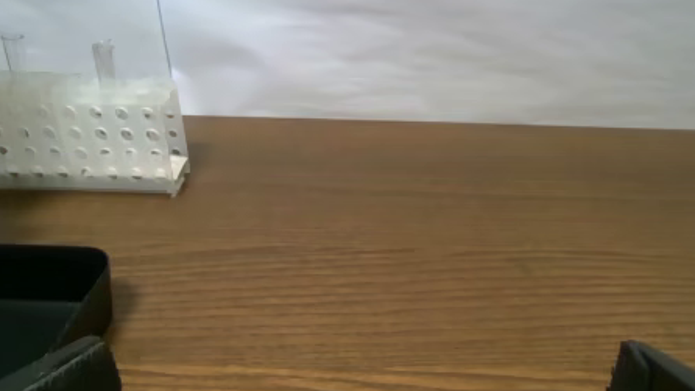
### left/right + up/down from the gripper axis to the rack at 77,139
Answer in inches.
Left by 10.1 in, then down by 3.2 in.

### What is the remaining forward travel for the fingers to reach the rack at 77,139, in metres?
Around 0.345 m.

